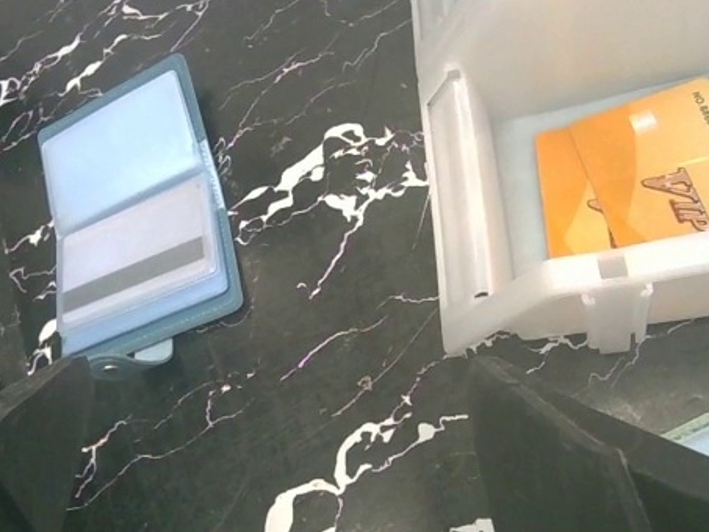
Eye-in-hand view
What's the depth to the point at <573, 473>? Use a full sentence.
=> The distance between the lens and the point at <573, 473> is 9.8cm.
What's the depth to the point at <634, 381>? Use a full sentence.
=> The distance between the lens and the point at <634, 381> is 25.2cm.
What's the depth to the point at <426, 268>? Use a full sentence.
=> The distance between the lens and the point at <426, 268> is 29.5cm.
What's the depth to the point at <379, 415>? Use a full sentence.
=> The distance between the lens and the point at <379, 415> is 27.6cm.
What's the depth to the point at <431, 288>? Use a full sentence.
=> The distance between the lens and the point at <431, 288> is 29.1cm.
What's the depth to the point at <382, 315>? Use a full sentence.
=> The distance between the lens and the point at <382, 315> is 29.3cm.
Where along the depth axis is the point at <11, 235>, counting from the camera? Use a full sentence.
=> Measured from the camera, the point at <11, 235> is 38.9cm away.
